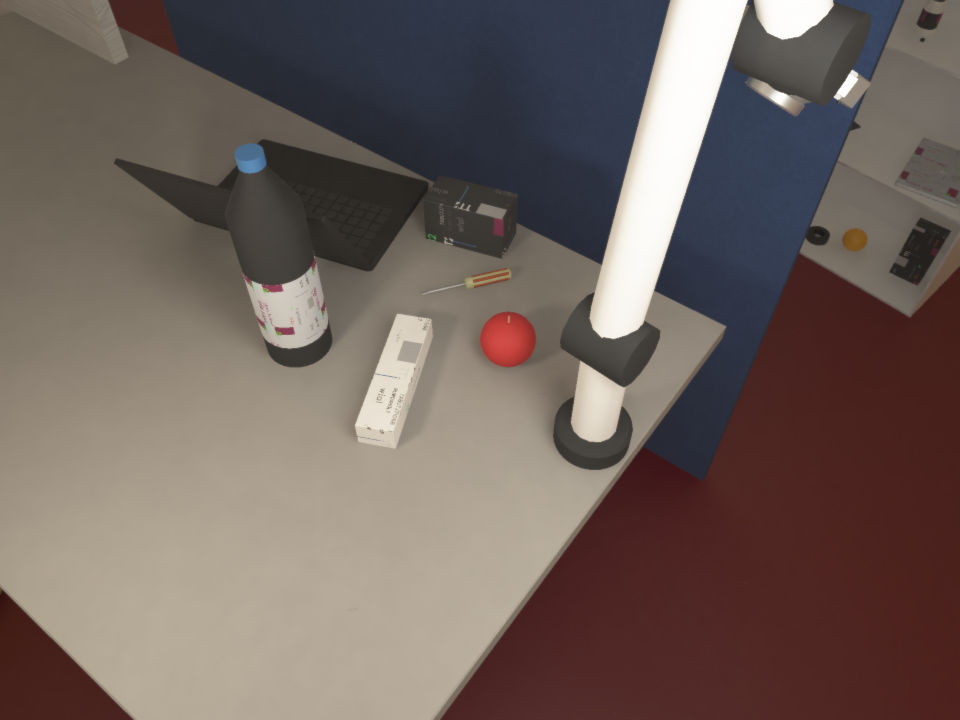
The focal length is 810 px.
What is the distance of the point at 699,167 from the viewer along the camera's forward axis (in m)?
1.29

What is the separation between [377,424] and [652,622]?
91.9cm

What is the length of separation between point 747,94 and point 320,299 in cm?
67.2

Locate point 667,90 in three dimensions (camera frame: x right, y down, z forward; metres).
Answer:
(0.148, -0.212, 0.639)

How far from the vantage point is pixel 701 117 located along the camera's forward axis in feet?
2.14

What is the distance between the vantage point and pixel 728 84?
116.9cm

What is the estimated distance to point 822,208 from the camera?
7.875 feet

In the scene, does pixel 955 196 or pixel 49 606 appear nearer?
pixel 49 606

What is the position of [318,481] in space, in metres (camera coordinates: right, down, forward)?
(-0.192, 0.144, 0.964)

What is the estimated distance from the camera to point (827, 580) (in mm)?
1678

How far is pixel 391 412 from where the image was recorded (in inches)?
38.62

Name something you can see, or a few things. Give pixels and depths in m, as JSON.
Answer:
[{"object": "bottle", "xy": [277, 262], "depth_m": 0.926}]

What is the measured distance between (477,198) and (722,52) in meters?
0.59

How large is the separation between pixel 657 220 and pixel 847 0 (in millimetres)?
519

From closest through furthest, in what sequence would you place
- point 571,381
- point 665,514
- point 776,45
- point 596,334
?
point 776,45 → point 596,334 → point 571,381 → point 665,514

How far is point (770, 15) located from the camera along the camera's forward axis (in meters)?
0.61

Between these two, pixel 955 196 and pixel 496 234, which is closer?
pixel 496 234

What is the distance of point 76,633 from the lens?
84.9 centimetres
